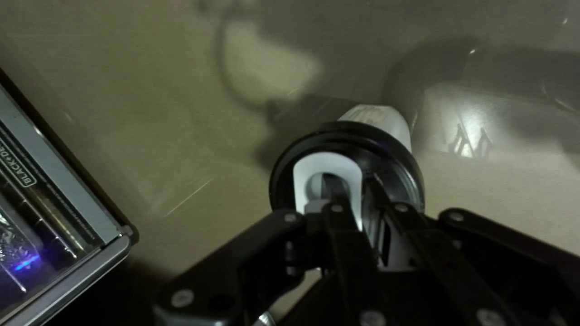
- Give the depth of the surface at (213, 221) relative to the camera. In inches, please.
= 18.1
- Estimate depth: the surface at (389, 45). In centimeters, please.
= 29.6
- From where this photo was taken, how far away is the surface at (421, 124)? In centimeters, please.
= 31.3
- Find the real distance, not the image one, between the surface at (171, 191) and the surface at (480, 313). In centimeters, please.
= 44.4
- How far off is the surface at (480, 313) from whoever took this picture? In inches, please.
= 2.8
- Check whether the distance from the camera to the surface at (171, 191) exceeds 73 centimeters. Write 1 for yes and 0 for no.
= 0
